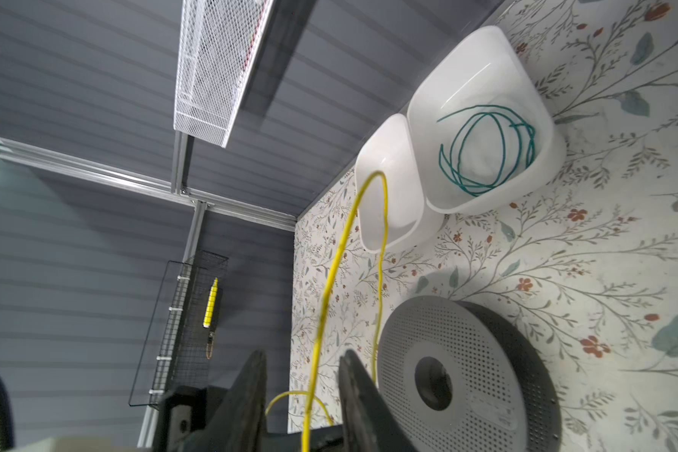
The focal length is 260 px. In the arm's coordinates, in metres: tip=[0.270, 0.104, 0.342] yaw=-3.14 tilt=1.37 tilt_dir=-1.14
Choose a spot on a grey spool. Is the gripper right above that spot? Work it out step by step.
Grey spool: at (467, 391)
Where the gripper would land: (652, 392)
Gap right in the picture ≈ -0.121 m
Gap up in the picture ≈ 0.006 m
Picture right, in the arm's axes = (cos(yaw), sin(yaw)) = (cos(-3.14), sin(-3.14)) = (-1.000, -0.002)
Picture up, in the arm's axes = (-sin(yaw), cos(yaw)) = (0.002, -1.000)
Move = gap right × picture right + gap up × picture up = -0.121 × (-1.000, -0.002) + 0.006 × (0.002, -1.000) = (0.121, -0.006) m
New position = tip + move = (0.270, 0.104) + (0.121, -0.006) = (0.391, 0.098) m
Distance to move = √(0.121² + (-0.006)²) = 0.121 m
Lined up (within 0.02 m)? 0.121 ≥ 0.02, so no
